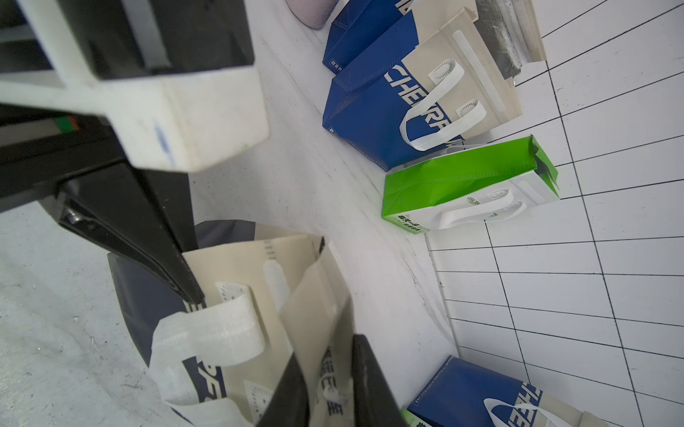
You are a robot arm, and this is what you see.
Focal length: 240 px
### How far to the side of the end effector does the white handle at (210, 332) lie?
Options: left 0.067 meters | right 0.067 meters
left 0.067 meters

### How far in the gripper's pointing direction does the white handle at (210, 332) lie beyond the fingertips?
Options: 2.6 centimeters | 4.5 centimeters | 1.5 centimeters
2.6 centimeters

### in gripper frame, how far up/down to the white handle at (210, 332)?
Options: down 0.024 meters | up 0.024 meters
down 0.024 meters

